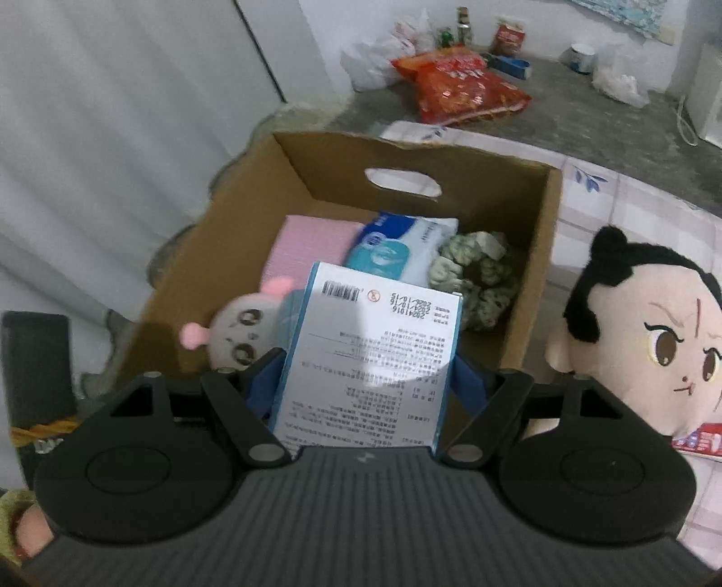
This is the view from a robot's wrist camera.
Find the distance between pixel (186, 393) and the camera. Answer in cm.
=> 8.2 centimeters
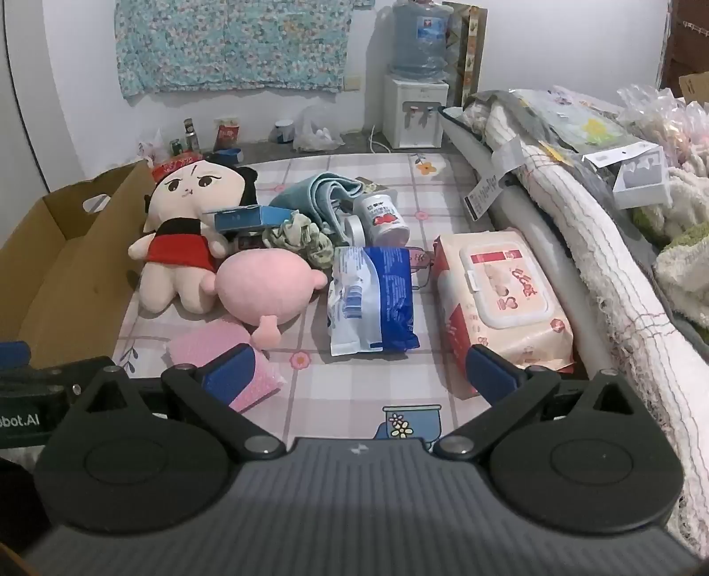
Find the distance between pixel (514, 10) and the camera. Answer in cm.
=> 124.3 centimeters
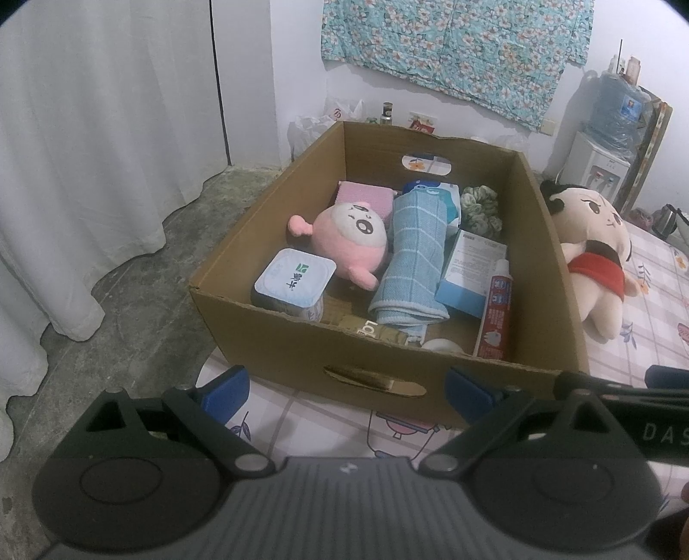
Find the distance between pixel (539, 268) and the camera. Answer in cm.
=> 27.1 centimeters
